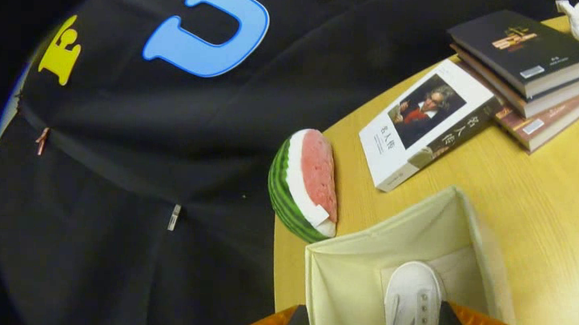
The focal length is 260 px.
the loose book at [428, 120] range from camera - 393 millimeters.
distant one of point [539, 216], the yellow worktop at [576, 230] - Point [539, 216].
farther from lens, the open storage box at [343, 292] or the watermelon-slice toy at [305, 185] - The watermelon-slice toy.
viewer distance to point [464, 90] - 348 millimeters.
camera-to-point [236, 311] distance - 808 millimeters.
